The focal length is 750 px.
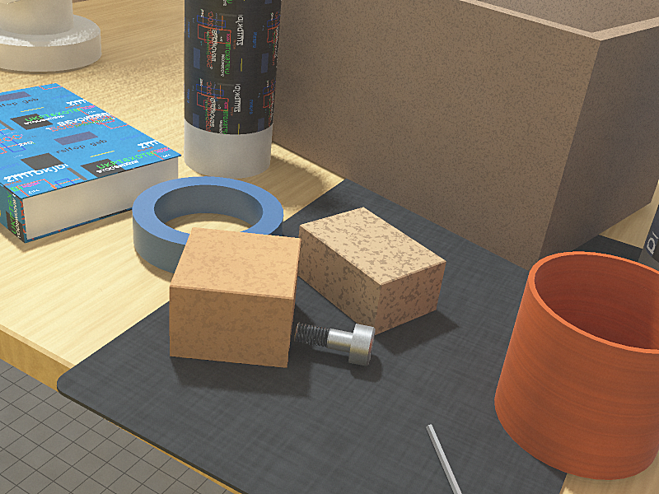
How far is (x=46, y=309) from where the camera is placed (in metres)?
0.453

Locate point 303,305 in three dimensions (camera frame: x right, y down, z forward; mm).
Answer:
(-17, 37, 480)

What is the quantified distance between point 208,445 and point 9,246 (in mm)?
233

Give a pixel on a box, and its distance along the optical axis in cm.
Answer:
[370, 268], 45.2 cm

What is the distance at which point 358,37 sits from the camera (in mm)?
594

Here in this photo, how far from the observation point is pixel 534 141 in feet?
1.679

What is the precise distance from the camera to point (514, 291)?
0.520 metres

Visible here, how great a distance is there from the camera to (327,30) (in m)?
0.616

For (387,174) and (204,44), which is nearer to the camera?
(204,44)

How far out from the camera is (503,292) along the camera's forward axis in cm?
51.8

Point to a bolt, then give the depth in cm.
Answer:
(340, 340), 42.8 cm

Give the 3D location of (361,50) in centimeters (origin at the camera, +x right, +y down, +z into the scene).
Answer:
(2.5, -15.6, 59.7)

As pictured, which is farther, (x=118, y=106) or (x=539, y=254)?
(x=118, y=106)

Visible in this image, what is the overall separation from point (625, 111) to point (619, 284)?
0.178 meters

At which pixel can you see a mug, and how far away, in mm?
(581, 375), 351 mm

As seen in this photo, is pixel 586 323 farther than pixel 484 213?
No

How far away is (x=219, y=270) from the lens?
1.365 feet

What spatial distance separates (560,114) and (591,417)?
21.7 cm

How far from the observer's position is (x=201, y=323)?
1.347 feet

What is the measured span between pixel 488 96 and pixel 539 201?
3.20 inches
